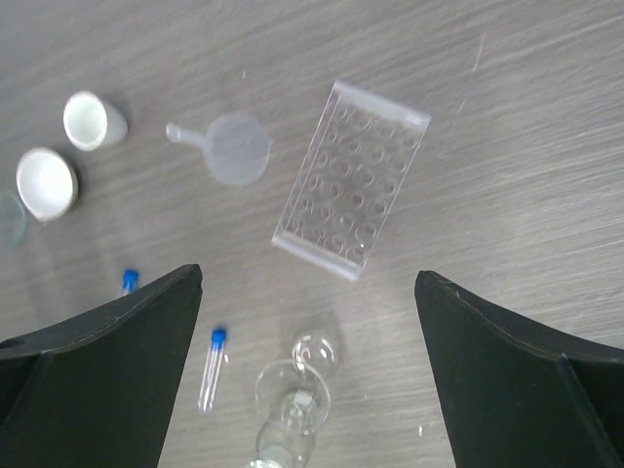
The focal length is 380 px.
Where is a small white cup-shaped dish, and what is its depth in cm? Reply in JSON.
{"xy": [94, 126], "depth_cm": 34.3}
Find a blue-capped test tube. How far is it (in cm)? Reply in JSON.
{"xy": [219, 335], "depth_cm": 35.2}
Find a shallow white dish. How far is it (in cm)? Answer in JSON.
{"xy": [46, 179], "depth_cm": 37.3}
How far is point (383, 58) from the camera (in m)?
0.30
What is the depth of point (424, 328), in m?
0.14
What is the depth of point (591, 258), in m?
0.28
